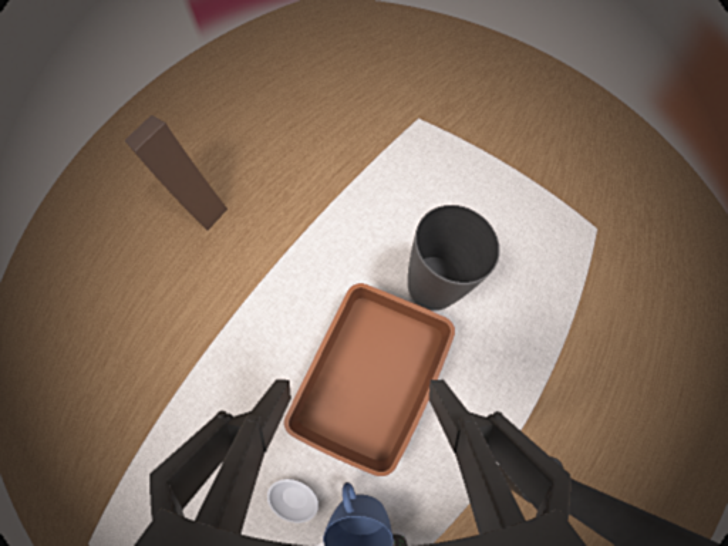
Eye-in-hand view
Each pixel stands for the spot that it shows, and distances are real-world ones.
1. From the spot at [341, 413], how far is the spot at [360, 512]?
155 millimeters.
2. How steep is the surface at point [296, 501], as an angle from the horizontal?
2 deg.
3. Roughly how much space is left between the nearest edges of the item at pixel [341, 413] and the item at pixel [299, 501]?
77 millimeters.
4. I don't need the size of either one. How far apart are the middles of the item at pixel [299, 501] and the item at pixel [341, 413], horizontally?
240 millimeters.
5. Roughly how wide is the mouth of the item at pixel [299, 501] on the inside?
74 millimeters.
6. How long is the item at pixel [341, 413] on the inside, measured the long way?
227 millimeters.
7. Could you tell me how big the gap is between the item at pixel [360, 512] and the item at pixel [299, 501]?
24 millimeters.
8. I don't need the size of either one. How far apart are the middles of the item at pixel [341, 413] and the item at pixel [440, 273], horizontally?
188 millimeters.
